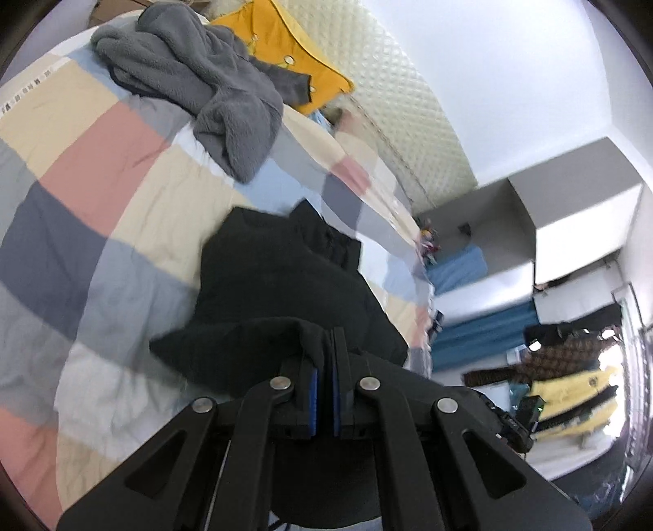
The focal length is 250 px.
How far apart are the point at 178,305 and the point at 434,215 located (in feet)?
5.418

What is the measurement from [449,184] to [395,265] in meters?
0.813

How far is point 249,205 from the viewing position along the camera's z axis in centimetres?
49.9

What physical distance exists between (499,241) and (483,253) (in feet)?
0.510

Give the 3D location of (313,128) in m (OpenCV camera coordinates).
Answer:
(-0.032, -0.451, 0.718)

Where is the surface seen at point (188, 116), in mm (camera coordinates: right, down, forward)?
(-286, -323, 404)

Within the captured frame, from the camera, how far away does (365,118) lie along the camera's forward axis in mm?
1064

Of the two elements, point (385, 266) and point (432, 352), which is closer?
point (385, 266)

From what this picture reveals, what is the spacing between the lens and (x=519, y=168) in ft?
3.827

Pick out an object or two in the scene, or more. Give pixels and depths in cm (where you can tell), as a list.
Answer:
- quilted headboard (391,102): 98.1 cm
- checked bedspread (69,204)
- grey fleece garment (196,76): 38.7 cm
- yellow pillow (285,53)
- rack (571,375)
- black puffer jacket (281,286): 31.6 cm

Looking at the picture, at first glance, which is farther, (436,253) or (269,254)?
(436,253)

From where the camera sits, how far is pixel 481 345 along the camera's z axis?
1875 millimetres

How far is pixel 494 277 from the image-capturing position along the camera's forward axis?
1.420 m

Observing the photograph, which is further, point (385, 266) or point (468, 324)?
point (468, 324)

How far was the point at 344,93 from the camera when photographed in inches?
34.80

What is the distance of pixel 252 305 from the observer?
0.301m

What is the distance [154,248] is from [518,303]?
2478 millimetres

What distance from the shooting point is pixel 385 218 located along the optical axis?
0.996 m
